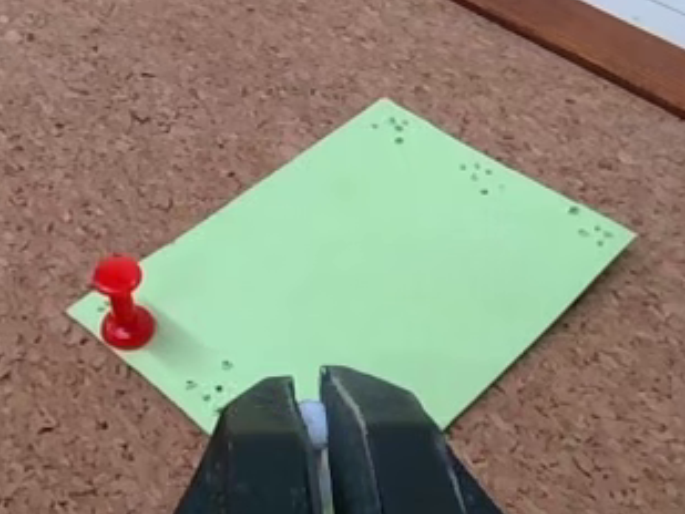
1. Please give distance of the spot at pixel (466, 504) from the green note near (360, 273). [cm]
6.7
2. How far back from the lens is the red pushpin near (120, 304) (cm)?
11.9
